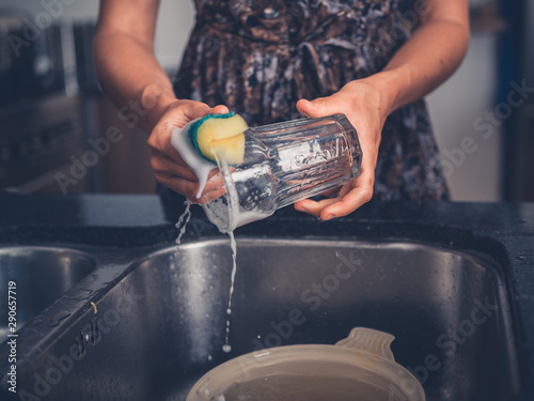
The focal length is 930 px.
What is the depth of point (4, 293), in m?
0.942
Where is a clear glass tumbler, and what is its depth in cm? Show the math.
Location: (286, 168)
Edge pixels: (206, 213), (355, 129)
Size in pixels = √((355 - 206)² + (213 - 129)²) = 171 px
Physical size ≈ 14.8 cm
Depth = focal length · physical size / size in pixels = 930 · 14.8 / 171 = 80.5 cm
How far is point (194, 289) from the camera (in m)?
0.943
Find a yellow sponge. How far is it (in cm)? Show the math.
Location: (220, 137)
Edge pixels: (189, 129), (244, 142)
Size in pixels = √((244 - 189)² + (142 - 129)²) = 57 px
Physical size ≈ 4.3 cm
Depth = focal length · physical size / size in pixels = 930 · 4.3 / 57 = 70.2 cm
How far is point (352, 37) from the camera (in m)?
1.106
